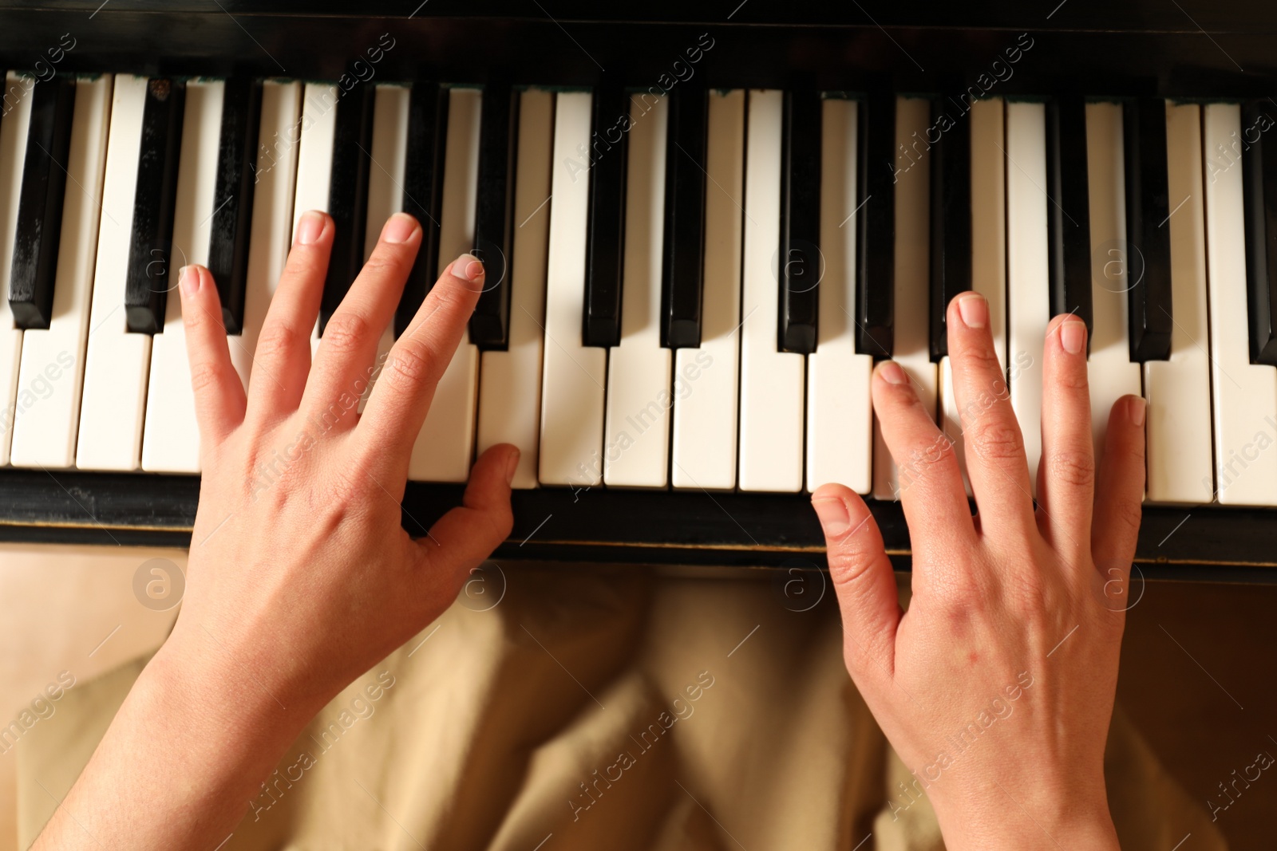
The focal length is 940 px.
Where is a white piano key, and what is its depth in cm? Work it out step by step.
Location: (908, 285)
Endpoints: (897, 495), (916, 101)
Span in pixels = √((916 - 897)² + (495 - 101)²) = 394 px
True span ≈ 14.3 cm
Distance = focal length × true span / span in pixels = 940 × 14.3 / 394 = 34.1 cm
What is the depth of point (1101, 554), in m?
0.332
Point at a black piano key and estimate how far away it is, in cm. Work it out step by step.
Location: (875, 226)
Endpoints: (875, 91), (875, 356)
Span in pixels = 356 - 91 = 265 px
True span ≈ 9.4 cm
Distance = focal length × true span / span in pixels = 940 × 9.4 / 265 = 33.3 cm
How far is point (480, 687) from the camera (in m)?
0.378
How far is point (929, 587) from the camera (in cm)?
31.5
